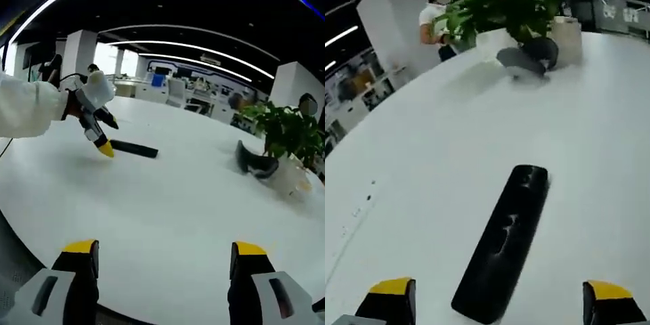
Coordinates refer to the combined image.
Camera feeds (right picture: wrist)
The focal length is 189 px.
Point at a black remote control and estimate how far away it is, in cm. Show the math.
Position in the image: (502, 242)
Endpoints: (483, 232), (527, 252)
Span in pixels = √((527 − 483)² + (252 − 232)²) = 48 px
True span ≈ 4.2 cm
Distance = focal length × true span ÷ span in pixels = 189 × 4.2 ÷ 48 = 16.5 cm
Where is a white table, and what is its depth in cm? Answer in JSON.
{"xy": [635, 181], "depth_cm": 16.6}
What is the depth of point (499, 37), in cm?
38.7
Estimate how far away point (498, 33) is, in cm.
37.3
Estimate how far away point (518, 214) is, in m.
0.167
